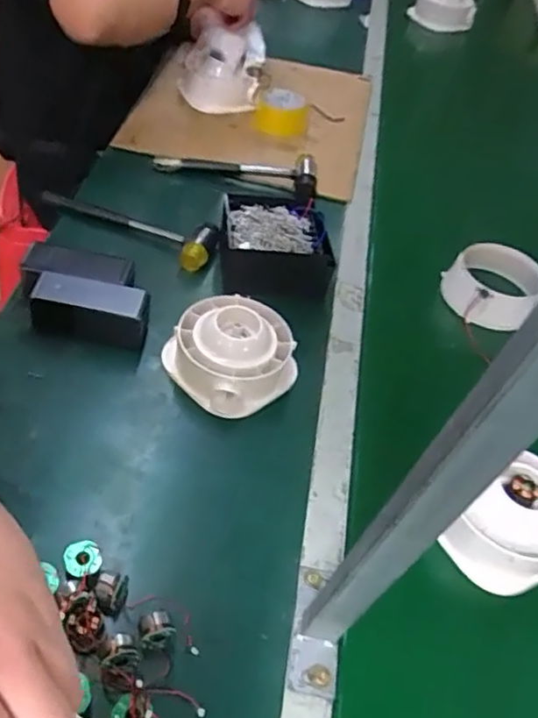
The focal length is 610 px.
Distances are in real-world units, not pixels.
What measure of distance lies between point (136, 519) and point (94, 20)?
0.76 metres

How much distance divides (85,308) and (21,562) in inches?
19.13

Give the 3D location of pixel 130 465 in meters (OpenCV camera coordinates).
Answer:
(-0.143, 0.110, 0.602)

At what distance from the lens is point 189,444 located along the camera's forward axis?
638 mm

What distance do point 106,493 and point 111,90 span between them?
2.516ft

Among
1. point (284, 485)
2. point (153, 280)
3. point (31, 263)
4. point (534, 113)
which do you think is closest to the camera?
point (284, 485)

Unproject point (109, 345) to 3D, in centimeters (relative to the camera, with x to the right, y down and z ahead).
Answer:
(-18.9, -1.4, 70.0)

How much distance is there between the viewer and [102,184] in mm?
858

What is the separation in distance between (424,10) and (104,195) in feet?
3.60

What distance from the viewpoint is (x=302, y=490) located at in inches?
24.29

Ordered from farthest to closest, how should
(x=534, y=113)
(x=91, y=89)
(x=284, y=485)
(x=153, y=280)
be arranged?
1. (x=534, y=113)
2. (x=91, y=89)
3. (x=153, y=280)
4. (x=284, y=485)

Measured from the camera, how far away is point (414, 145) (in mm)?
1568

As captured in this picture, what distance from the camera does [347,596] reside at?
0.44 metres

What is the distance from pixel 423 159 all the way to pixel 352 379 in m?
1.01

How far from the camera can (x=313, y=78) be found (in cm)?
122.8

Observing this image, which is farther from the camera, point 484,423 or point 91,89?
point 91,89

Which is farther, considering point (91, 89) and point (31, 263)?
point (91, 89)

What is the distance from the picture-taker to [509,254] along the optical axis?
0.89 meters

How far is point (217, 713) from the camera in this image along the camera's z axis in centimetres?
46.7

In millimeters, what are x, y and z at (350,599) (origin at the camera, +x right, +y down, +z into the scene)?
(57, 176, 442)

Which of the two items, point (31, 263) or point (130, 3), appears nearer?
point (31, 263)

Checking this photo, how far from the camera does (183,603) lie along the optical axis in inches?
20.43

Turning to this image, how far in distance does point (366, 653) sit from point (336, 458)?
192 mm
